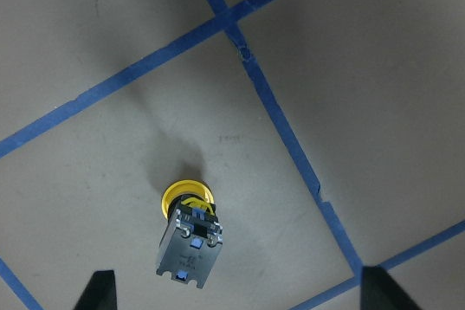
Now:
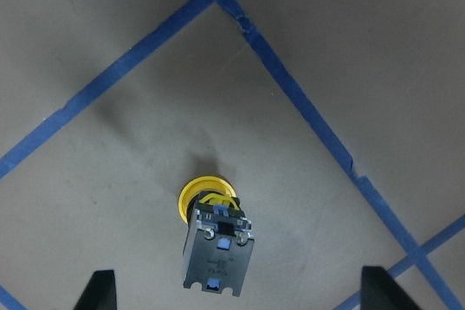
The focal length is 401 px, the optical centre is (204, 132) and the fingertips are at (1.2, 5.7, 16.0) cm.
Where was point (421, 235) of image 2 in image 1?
[368, 261]
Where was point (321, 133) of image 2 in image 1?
[297, 159]
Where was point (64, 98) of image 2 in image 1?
[76, 92]
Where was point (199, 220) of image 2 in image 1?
[179, 219]
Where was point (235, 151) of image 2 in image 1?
[219, 162]
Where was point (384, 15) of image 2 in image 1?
[368, 65]
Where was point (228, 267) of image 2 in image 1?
[197, 263]
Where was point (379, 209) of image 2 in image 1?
[336, 233]
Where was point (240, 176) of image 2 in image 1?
[220, 184]
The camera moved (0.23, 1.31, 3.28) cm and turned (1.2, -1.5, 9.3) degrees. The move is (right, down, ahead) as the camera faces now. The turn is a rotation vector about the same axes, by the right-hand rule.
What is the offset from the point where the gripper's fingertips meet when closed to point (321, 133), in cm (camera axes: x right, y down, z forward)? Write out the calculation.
Same point in image 1: (297, 159)
Lens distortion: small
Without the rotation = (297, 159) rotated by (-1.2, 1.5, -9.3) degrees = (312, 151)
Parallax in y = 151 - 133 = 18 px
Pixels from centre = 151 - 132 = 19 px
Depth = (focal length * move down - pixels from centre * move ahead) / parallax = (401 * 1.31 - 19 * 3.28) / 18 = (525.31 - 62.32) / 18 = 462.99 / 18 = 25.7 cm
Right of the camera = (x - centre x) * depth / focal length = (321 - 204) * 25.7 / 401 = 7.5 cm
Down from the camera = (y - centre y) * depth / focal length = (133 - 132) * 25.7 / 401 = 0.1 cm
From the fingertips = (right, down, depth) - fingertips = (7.5, 0.1, 25.7) - (1.2, 5.7, 16.0) = (6.3, -5.6, 9.7) cm
If I closed now, would that point be between the fingertips? no
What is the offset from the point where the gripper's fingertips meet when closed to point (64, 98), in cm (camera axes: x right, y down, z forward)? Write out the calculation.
Same point in image 1: (76, 92)
Lens distortion: small
Without the rotation = (76, 92) rotated by (-1.2, 1.5, -9.3) degrees = (84, 121)
Parallax in y = 121 - 98 = 23 px
Pixels from centre = 121 - 132 = -11 px
Depth = (focal length * move down - pixels from centre * move ahead) / parallax = (401 * 1.31 - (-11) * 3.28) / 23 = (525.31 - (-36.08)) / 23 = 561.39 / 23 = 24.4 cm
Right of the camera = (x - centre x) * depth / focal length = (64 - 204) * 24.4 / 401 = -8.5 cm
Down from the camera = (y - centre y) * depth / focal length = (98 - 132) * 24.4 / 401 = -2.1 cm
From the fingertips = (right, down, depth) - fingertips = (-8.5, -2.1, 24.4) - (1.2, 5.7, 16.0) = (-9.7, -7.8, 8.4) cm
If I closed now, would that point be between the fingertips? no
